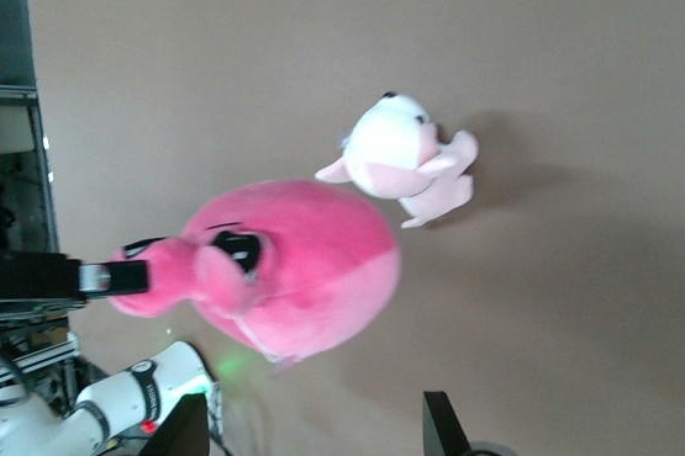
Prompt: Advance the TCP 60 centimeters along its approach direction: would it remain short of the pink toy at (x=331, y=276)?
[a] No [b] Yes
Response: [a] No

